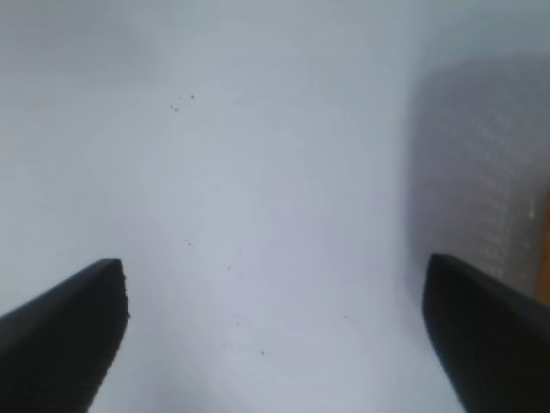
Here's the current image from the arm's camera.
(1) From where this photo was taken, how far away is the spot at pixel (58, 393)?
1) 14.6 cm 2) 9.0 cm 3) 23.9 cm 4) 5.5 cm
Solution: 2) 9.0 cm
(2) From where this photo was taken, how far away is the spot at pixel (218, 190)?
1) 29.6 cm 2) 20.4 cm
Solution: 1) 29.6 cm
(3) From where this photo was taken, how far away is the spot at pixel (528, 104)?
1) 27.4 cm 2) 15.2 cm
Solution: 1) 27.4 cm
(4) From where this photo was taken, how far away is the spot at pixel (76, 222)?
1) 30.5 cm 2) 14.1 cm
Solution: 1) 30.5 cm
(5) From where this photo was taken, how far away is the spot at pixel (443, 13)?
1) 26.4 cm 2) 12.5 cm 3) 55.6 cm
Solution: 1) 26.4 cm
